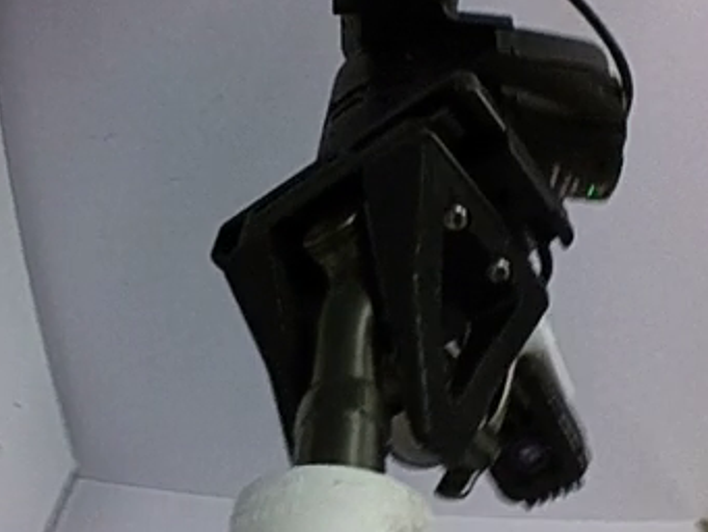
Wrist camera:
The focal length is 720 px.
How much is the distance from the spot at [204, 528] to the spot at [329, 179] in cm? ~84.1 cm.
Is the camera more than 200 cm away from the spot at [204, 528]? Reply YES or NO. NO.
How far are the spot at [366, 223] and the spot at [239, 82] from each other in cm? ~51.1 cm.
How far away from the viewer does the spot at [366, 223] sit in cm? ~18.2 cm.
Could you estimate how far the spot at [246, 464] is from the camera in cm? ~92.0 cm.
